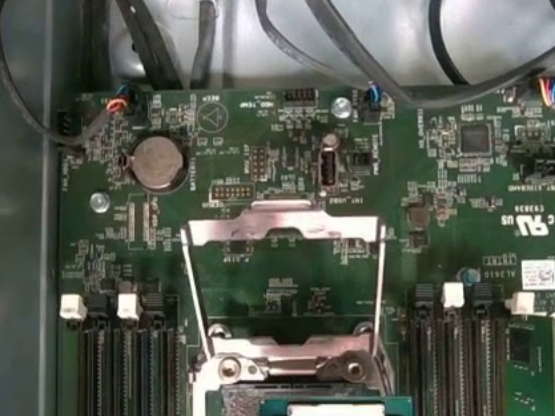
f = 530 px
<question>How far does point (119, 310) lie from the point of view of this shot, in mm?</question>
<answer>Close to 186 mm.</answer>
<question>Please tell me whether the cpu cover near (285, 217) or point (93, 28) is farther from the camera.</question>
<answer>Looks like point (93, 28).</answer>
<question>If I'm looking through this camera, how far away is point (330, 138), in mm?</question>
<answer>196 mm or so.</answer>
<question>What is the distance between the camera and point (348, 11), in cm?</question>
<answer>Looks like 23.1 cm.</answer>
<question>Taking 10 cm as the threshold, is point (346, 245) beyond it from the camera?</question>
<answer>Yes.</answer>
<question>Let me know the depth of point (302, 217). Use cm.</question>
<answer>Depth: 20.3 cm.</answer>
